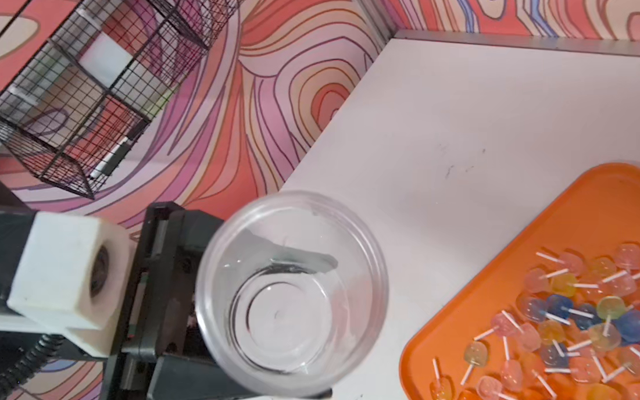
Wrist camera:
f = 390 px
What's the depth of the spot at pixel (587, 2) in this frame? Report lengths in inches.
18.1 in from the camera.

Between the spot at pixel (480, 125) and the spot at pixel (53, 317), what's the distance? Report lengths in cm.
About 50.9 cm apart.

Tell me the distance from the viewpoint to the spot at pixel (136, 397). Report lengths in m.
I'd say 0.196 m.

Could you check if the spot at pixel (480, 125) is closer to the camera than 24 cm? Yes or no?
no

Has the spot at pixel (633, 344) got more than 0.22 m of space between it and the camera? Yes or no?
yes

